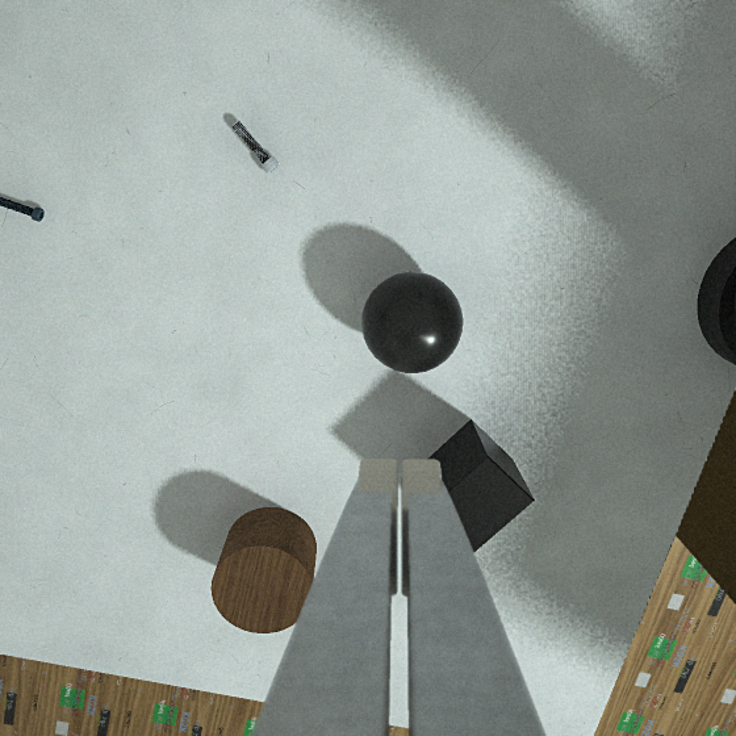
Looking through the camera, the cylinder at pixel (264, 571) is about 40 cm away.
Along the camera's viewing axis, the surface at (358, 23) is 36 cm out.
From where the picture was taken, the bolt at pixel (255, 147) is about 37 cm away.
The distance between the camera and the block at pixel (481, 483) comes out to 38 cm.
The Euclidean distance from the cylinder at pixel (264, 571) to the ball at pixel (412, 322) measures 17 cm.
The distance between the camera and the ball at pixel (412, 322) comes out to 35 cm.
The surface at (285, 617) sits 41 cm from the camera.
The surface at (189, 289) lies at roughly 40 cm from the camera.
